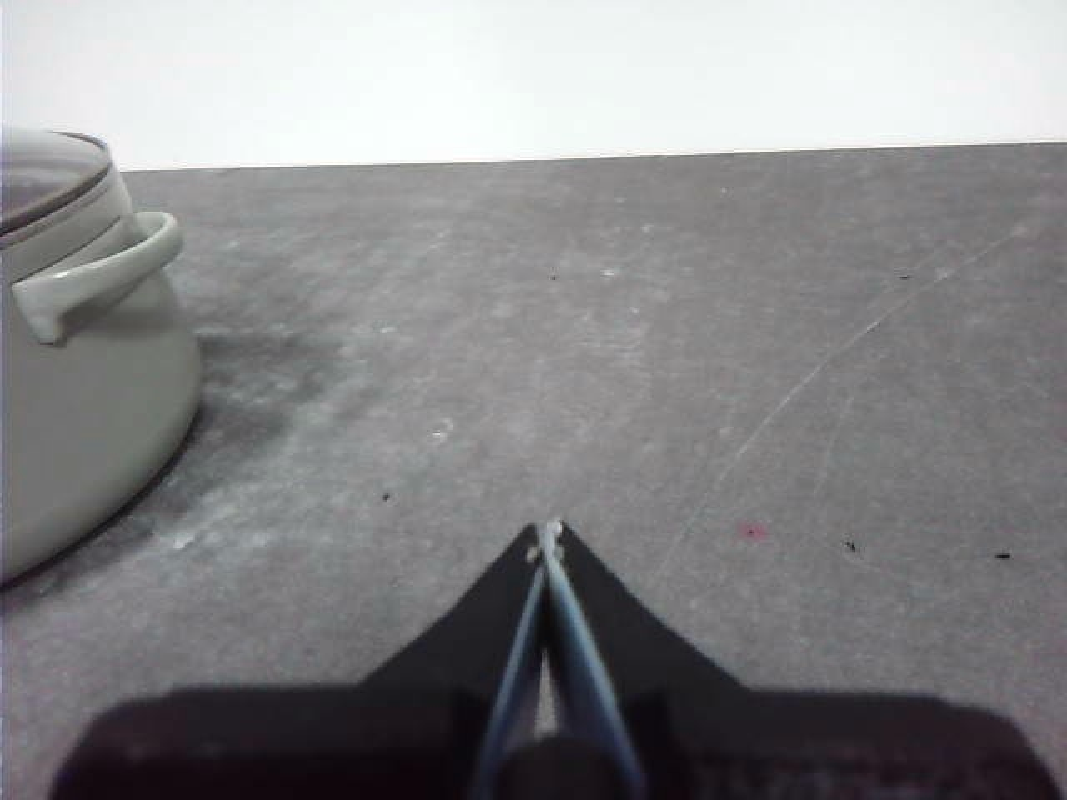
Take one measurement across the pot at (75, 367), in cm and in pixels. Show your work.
Real span ~ 17.9 cm
Edges: (100, 142), (100, 524)
Apparent span = 524 - 142 = 382 px
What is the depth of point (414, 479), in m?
0.35
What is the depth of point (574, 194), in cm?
67.9
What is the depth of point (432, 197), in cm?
70.9
